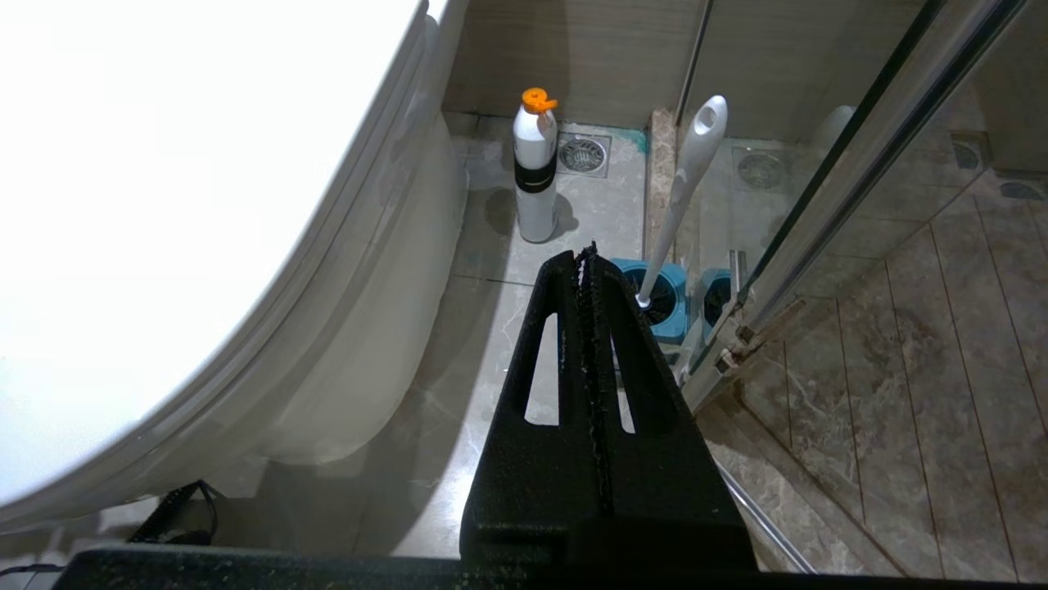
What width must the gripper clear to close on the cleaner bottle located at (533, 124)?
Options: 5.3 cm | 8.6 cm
5.3 cm
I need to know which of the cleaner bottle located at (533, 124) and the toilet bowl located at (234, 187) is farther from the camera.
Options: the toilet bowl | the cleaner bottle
the cleaner bottle
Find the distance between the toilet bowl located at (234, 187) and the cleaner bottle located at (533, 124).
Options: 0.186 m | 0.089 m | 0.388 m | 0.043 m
0.388 m
